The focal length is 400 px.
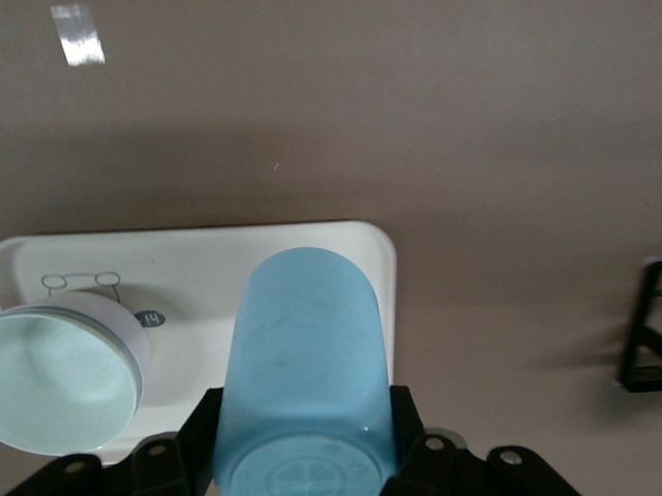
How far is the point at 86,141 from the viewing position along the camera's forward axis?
0.908 feet

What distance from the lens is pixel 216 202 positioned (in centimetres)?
29.8

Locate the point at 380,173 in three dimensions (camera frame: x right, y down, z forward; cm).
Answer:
(3.4, -5.9, 29.8)

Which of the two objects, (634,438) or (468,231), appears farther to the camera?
(634,438)

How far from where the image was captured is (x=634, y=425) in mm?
407

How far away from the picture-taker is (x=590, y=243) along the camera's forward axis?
13.02 inches

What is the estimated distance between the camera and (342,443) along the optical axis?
118 mm

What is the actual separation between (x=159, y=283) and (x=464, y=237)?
0.25 meters

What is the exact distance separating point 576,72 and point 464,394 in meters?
0.28

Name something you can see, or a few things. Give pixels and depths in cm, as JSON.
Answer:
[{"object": "round white lid-like disc", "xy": [65, 381], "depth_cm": 32.4}, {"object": "light blue cup", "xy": [302, 362], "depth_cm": 13.4}, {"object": "beige tray", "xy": [260, 249], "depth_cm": 31.2}]

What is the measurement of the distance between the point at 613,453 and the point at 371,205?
380 millimetres

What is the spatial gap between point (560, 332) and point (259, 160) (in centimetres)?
30.2

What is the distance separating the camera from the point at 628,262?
340 millimetres

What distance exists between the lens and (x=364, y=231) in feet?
1.02

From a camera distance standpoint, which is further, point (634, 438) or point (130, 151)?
point (634, 438)

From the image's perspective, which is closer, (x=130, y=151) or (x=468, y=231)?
(x=130, y=151)

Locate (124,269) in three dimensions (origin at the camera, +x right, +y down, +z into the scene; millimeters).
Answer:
(-163, 13, 310)

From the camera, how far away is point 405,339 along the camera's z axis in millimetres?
352
